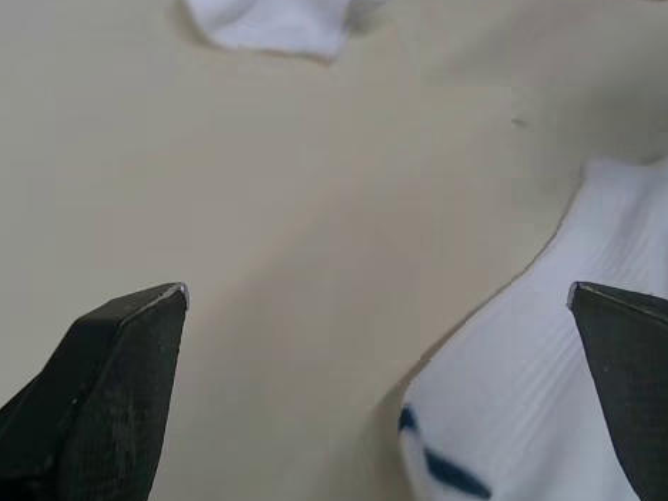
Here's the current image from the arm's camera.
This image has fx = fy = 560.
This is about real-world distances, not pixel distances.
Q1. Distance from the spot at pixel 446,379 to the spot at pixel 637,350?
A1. roughly 11.0 cm

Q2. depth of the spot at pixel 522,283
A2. roughly 21.8 cm

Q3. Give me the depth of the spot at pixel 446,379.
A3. roughly 18.7 cm

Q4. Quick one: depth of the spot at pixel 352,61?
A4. roughly 28.1 cm

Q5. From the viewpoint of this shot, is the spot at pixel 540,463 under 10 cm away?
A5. no

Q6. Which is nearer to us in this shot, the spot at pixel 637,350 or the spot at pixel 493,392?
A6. the spot at pixel 637,350

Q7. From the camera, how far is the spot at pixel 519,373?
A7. roughly 19.3 cm

